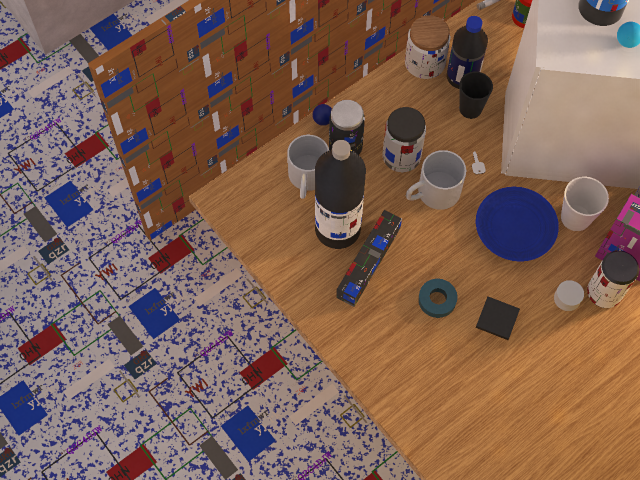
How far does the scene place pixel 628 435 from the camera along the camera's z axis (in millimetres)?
1919

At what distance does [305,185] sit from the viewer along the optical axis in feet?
6.725

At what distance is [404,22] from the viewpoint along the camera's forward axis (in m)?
2.825

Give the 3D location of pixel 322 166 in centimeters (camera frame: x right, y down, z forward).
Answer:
(0.4, -12.5, 185.0)

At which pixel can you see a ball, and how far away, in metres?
(629, 34), 1.779 metres

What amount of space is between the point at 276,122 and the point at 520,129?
0.932m

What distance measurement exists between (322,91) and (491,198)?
2.772 ft

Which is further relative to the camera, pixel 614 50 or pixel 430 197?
pixel 430 197

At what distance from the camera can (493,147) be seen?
2159mm

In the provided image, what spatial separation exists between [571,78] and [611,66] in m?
0.067

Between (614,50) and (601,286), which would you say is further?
(601,286)

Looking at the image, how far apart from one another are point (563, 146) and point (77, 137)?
4.729ft

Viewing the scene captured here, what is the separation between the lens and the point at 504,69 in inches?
88.02

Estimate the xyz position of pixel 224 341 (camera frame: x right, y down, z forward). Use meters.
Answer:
(-0.236, 0.251, 2.694)

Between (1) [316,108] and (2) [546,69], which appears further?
(1) [316,108]

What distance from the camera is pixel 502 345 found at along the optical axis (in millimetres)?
1987

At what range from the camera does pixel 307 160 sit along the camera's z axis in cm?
214.1

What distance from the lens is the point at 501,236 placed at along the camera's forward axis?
207.4 cm
